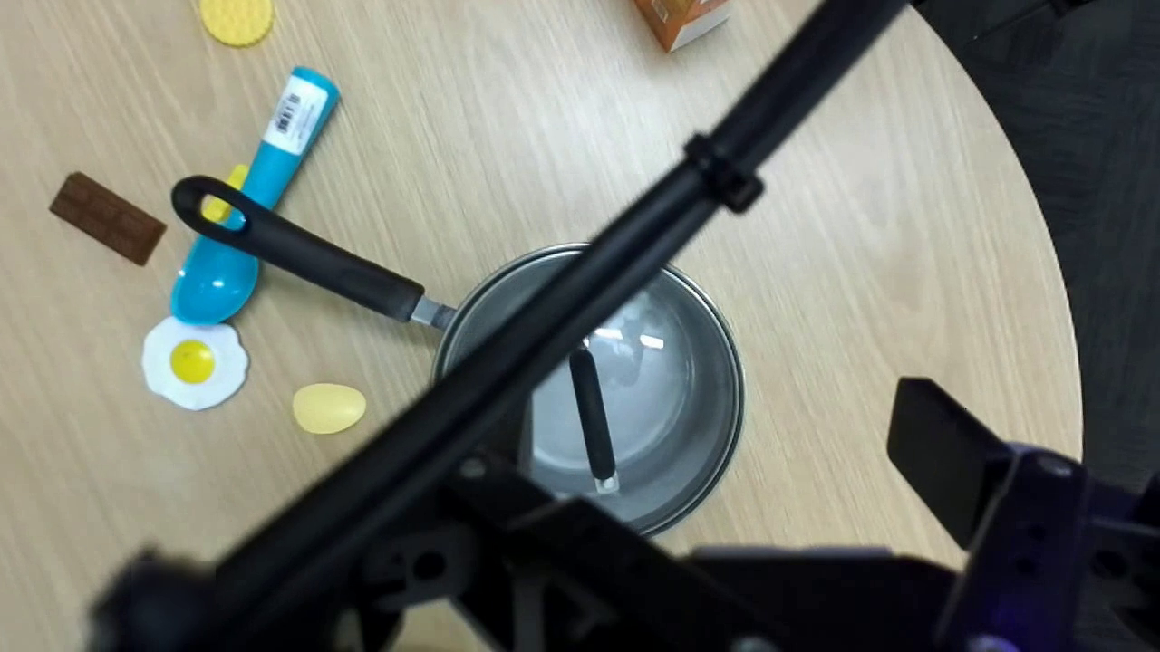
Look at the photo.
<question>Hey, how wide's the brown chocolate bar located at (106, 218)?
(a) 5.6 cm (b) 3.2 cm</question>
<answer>(b)</answer>
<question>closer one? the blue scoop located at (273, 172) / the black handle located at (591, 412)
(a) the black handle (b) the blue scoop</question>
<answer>(a)</answer>
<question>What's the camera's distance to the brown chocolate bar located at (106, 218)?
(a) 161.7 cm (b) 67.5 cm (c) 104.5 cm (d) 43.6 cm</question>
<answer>(d)</answer>
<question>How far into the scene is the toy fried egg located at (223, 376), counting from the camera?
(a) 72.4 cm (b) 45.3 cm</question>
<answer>(b)</answer>
